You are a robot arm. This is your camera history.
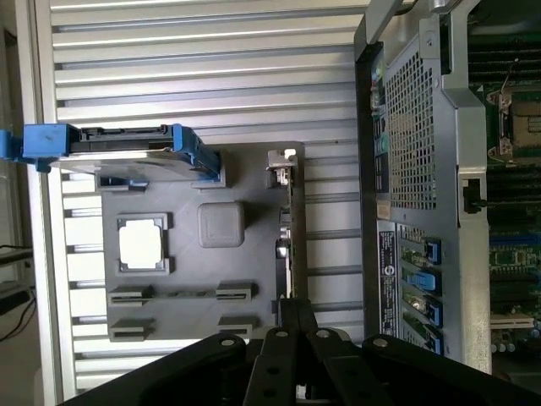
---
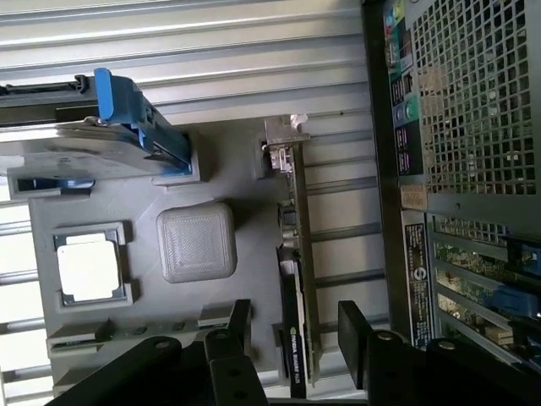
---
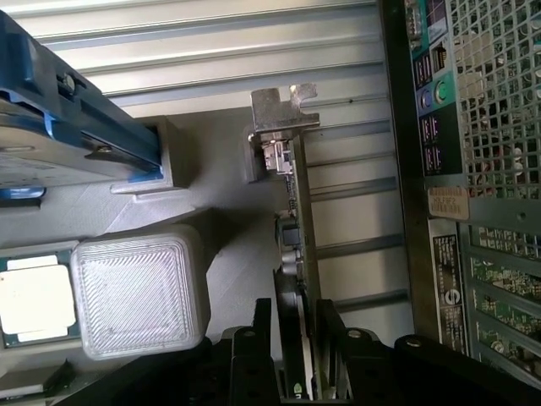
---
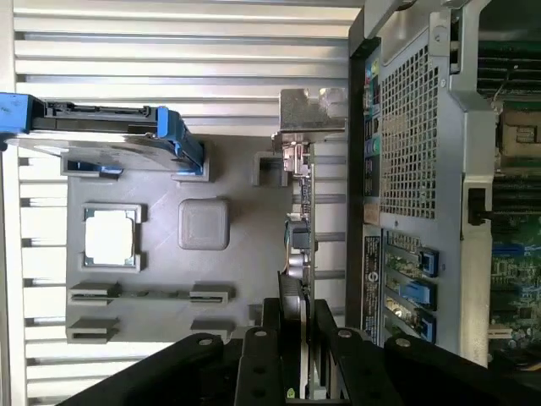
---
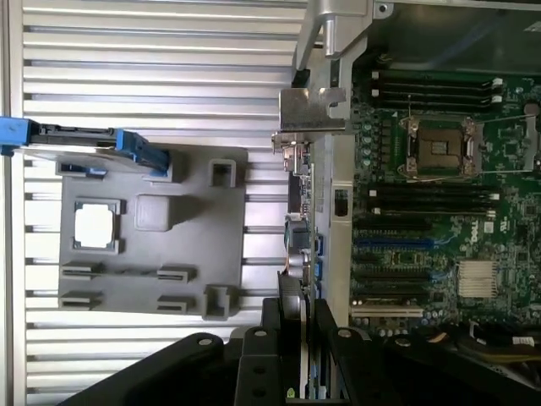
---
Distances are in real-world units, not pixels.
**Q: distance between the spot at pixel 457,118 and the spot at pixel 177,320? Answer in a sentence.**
distance from the spot at pixel 457,118 to the spot at pixel 177,320 is roughly 42.3 cm

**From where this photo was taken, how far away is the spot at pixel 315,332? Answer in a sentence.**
The estimated depth of the spot at pixel 315,332 from the camera is 12.8 cm.

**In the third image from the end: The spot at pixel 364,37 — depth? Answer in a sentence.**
From where the picture was taken, the spot at pixel 364,37 is about 22.2 cm away.

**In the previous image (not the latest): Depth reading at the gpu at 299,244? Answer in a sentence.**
The gpu at 299,244 appears at a camera distance of 14.4 cm.

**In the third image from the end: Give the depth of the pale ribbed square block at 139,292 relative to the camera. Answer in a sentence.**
Seen from the camera, the pale ribbed square block at 139,292 lies at a depth of 7.4 cm.

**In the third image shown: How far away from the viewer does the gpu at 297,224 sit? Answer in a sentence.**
Measured from the camera, the gpu at 297,224 is 14.7 cm away.

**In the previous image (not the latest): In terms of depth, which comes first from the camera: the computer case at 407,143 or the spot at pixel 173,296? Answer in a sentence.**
When the computer case at 407,143 and the spot at pixel 173,296 are compared by distance to the camera, the closer is the computer case at 407,143.

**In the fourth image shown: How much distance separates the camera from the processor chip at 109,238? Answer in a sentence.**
The processor chip at 109,238 appears at a camera distance of 30.8 cm.

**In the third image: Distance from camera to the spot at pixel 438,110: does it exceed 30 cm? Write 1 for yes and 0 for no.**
0

